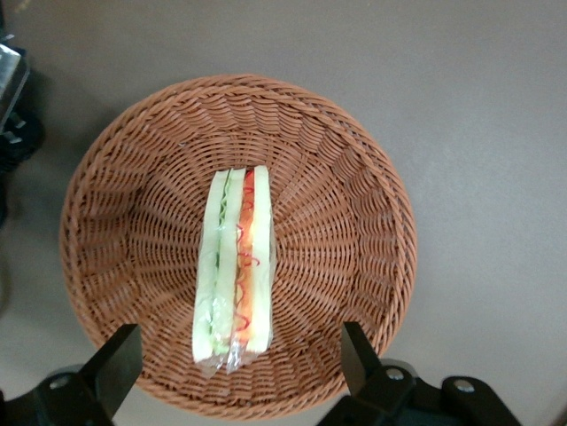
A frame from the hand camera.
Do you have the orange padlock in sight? No
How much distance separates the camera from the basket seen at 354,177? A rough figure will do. 0.29 meters
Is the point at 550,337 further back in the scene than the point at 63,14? Yes
